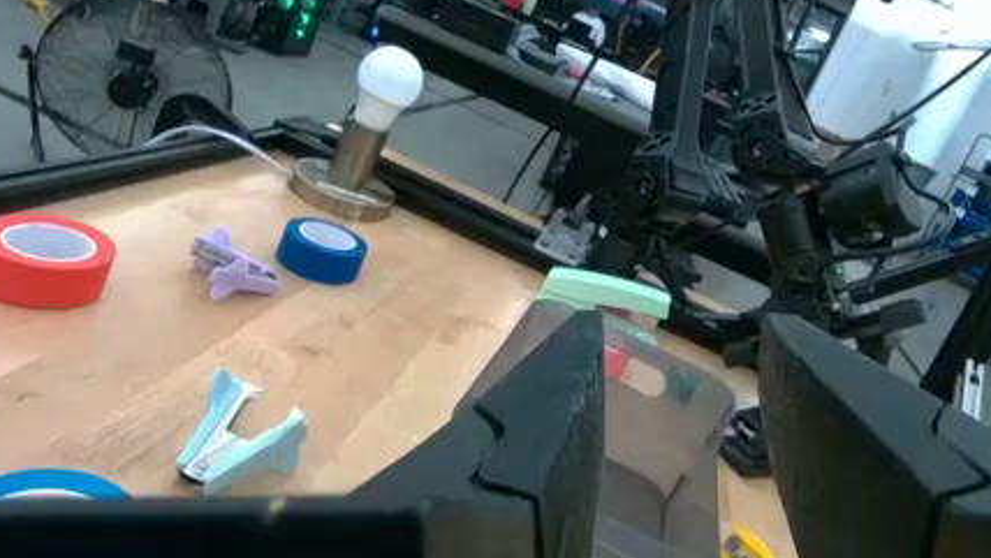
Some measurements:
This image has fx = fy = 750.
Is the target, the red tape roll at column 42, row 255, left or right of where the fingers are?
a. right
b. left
b
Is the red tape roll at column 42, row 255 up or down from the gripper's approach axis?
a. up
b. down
b
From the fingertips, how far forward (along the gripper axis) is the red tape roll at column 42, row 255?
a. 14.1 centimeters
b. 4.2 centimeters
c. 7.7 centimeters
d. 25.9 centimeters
d
